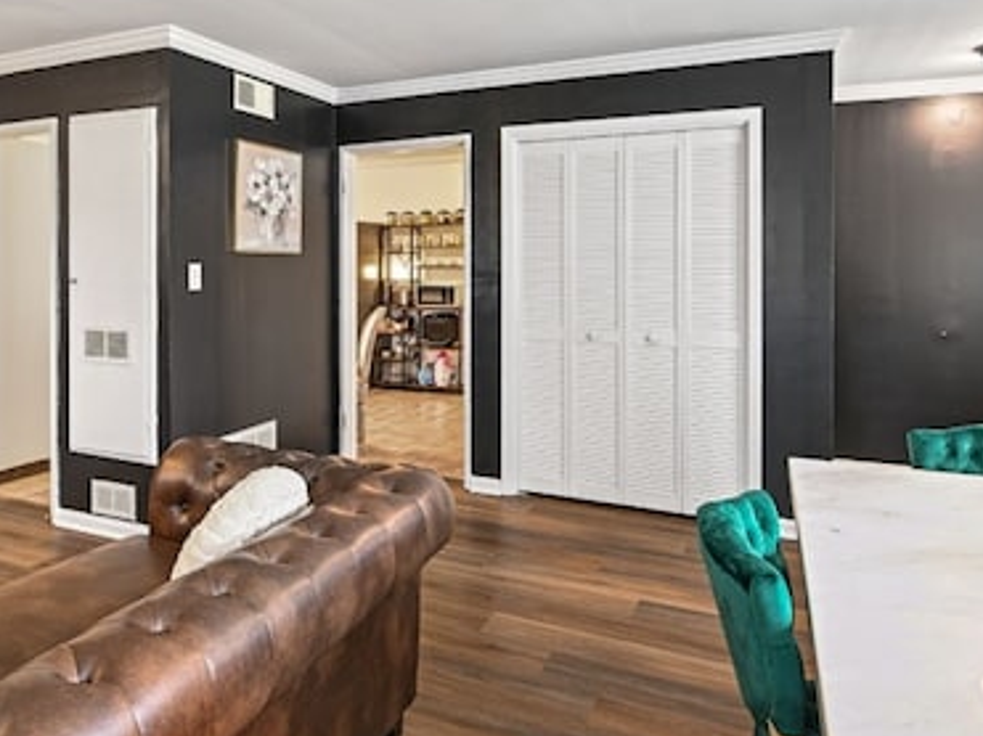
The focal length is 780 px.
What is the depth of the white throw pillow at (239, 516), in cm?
191.4
